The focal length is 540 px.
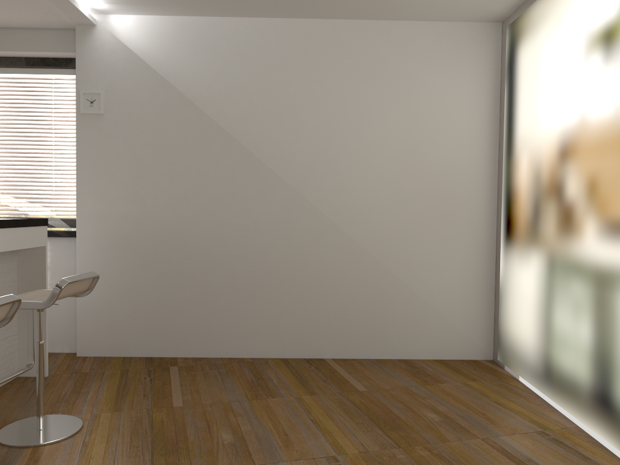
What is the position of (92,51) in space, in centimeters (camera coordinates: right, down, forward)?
(-173, -144, 429)

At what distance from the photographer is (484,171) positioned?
438cm

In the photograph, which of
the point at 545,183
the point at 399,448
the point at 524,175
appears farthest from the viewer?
the point at 524,175

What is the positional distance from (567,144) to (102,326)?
367cm

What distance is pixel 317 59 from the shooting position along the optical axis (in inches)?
170

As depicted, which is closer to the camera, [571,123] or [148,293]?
[571,123]

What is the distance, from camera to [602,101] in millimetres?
2836

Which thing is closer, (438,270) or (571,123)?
(571,123)

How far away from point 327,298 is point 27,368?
2.22 m

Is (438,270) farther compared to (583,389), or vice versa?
(438,270)

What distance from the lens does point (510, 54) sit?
13.5 feet

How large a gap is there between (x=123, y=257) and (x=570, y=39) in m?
3.54

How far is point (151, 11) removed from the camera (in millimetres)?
4203

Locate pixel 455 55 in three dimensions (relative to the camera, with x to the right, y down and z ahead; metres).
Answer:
(1.18, -1.43, 4.34)

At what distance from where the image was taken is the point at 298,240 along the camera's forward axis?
4.37m

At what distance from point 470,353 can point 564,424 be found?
1354mm

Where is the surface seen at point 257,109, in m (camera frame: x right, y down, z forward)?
(-0.43, -0.99, 4.33)

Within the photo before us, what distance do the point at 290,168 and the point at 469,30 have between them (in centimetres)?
182

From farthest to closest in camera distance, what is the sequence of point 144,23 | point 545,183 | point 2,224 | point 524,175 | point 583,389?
point 144,23, point 524,175, point 545,183, point 2,224, point 583,389

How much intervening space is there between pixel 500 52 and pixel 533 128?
0.99 metres

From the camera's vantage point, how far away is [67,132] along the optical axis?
15.1 ft

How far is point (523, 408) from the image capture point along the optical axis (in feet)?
11.0

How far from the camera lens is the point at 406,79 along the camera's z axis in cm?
434
